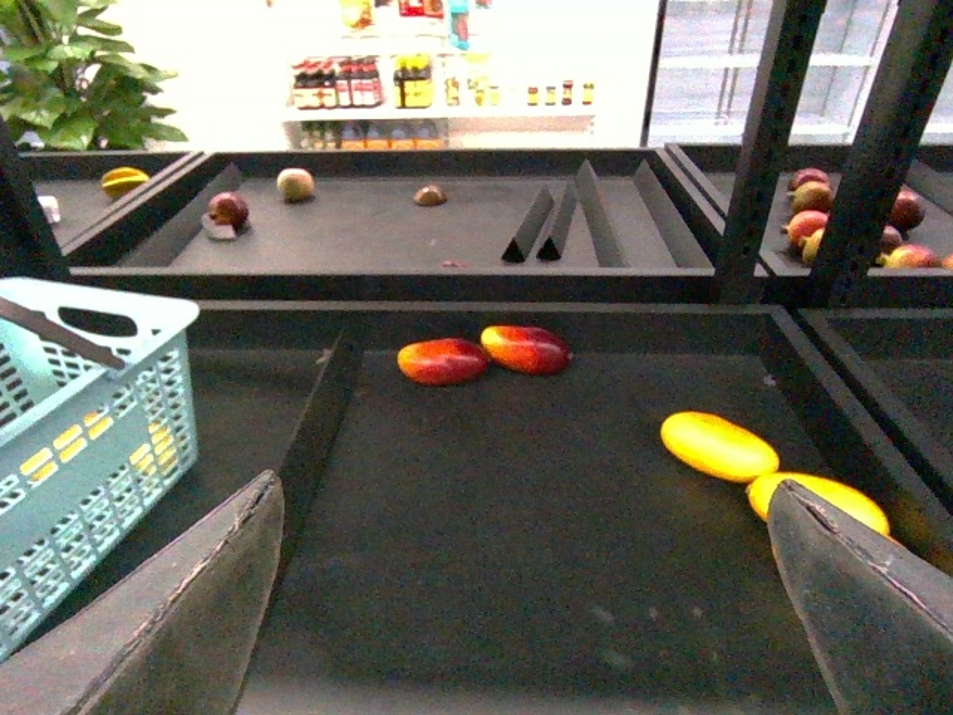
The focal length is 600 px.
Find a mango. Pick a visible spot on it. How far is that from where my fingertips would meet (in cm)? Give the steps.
Where the fingertips would meet: at (523, 497), depth: about 10.0 cm
Mango: at (444, 361), depth: about 79.0 cm
Ahead = object depth - fingertip depth = 79.0 - 10.0 = 69.0 cm
Right of the fingertips: about -5.1 cm
Down from the fingertips: about -2.7 cm
Total distance = sqrt(ahead^2 + right^2 + down^2) = sqrt(69.0^2 + (-5.1)^2 + (-2.7)^2) = 69.2 cm
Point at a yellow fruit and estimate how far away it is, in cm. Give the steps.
Position in the image: (709, 443)
Edges: (663, 421), (771, 472)
Size in the image = sqrt((771 - 663)^2 + (472 - 421)^2) = 119 px
Actual size: about 12.2 cm
Distance = focal length * actual size / size in the image = 600 * 12.2 / 119 = 61.5 cm
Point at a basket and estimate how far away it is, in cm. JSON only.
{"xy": [97, 438], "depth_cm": 50.6}
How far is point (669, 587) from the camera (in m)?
0.545
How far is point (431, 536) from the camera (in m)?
0.598
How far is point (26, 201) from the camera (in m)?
0.792
